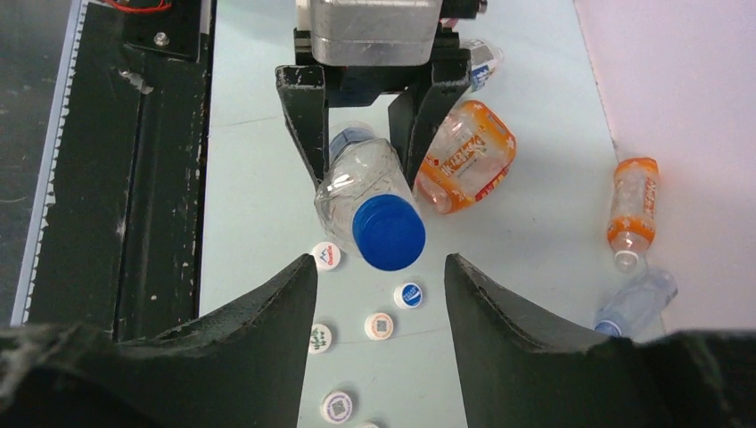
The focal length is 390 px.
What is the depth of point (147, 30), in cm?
41.0
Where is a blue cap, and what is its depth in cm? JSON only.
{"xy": [387, 225], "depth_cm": 15.7}
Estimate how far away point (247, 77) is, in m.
0.45
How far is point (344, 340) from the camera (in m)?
0.41
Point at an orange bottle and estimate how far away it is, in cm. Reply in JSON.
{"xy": [473, 146], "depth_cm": 49.6}
